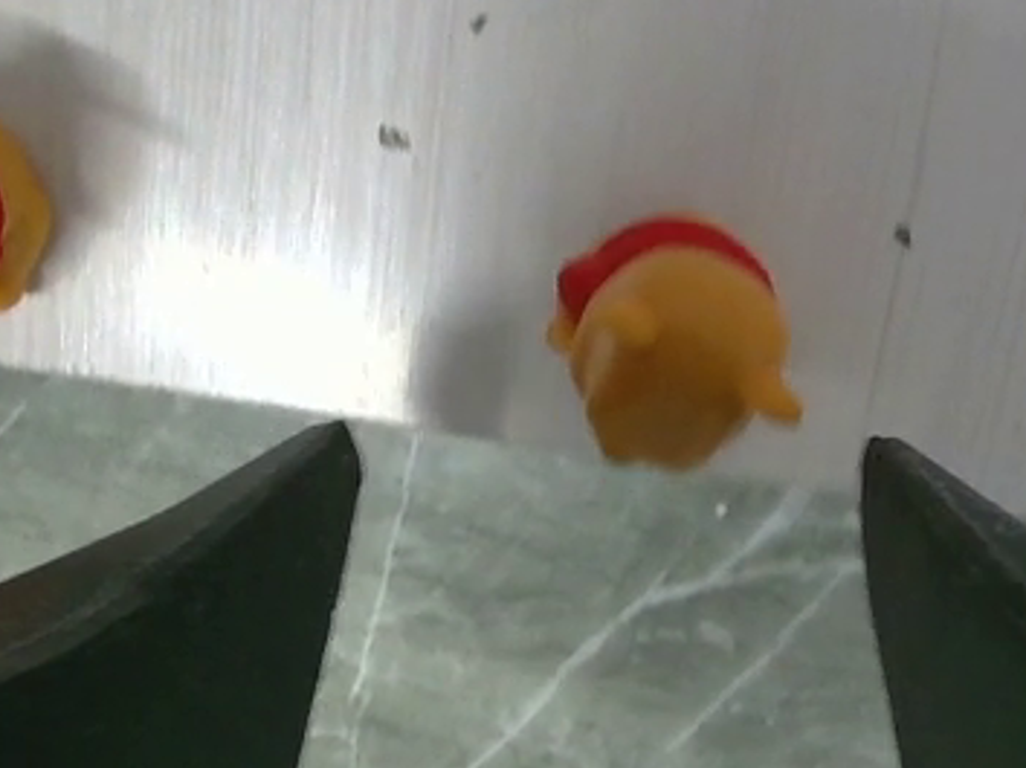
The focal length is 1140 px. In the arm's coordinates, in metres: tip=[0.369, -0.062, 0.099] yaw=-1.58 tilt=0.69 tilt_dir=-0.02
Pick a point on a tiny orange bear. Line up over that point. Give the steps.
Tiny orange bear: at (668, 328)
Where the gripper would land: (610, 411)
Gap right in the image ~ 0.008 m
Gap up in the image ~ 0.022 m
Image right, in the arm's axes = (cos(yaw), sin(yaw)) = (cos(-1.58), sin(-1.58)) = (-0.009, -1.000)
Image up, in the arm's axes = (-sin(yaw), cos(yaw)) = (1.000, -0.009)
Move = gap right * image right + gap up * image up = 0.008 * (-0.009, -1.000) + 0.022 * (1.000, -0.009) = (0.022, -0.008) m
New position = tip + move = (0.369, -0.062) + (0.022, -0.008) = (0.391, -0.070) m
Distance to move = sqrt(0.022**2 + (-0.008)**2) = 0.023 m
Lined up to begin with (within 0.02 m)? 0.023 >= 0.02, so no
